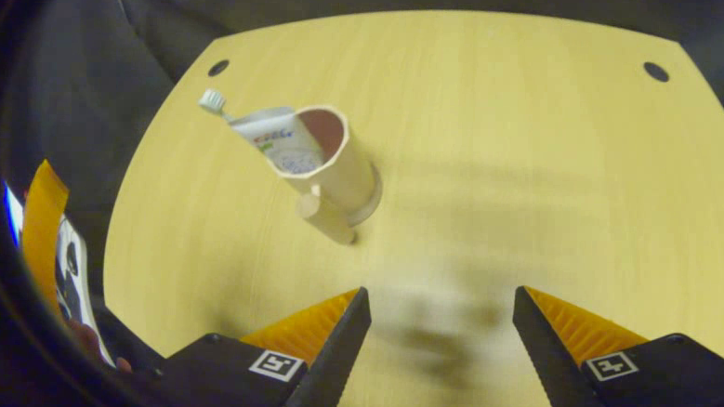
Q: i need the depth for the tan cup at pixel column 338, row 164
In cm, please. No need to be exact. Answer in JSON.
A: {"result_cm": 24}
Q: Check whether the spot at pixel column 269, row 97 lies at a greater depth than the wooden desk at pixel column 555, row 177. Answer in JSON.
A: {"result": true}
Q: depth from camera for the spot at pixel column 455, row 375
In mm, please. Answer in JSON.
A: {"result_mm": 237}
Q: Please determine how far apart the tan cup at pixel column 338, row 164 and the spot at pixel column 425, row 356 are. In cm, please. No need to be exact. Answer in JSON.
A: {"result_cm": 22}
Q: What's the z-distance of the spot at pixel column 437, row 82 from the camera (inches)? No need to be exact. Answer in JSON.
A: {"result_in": 14}
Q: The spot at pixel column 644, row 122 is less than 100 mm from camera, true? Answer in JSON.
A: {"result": false}
